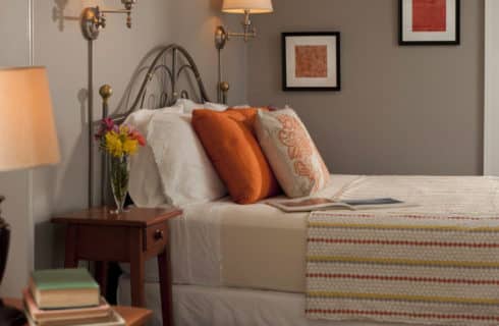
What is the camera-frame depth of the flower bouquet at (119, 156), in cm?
288.3
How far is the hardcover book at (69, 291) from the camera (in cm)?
176.7
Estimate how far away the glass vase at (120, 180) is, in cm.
288.5
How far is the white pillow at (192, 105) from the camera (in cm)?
383.0
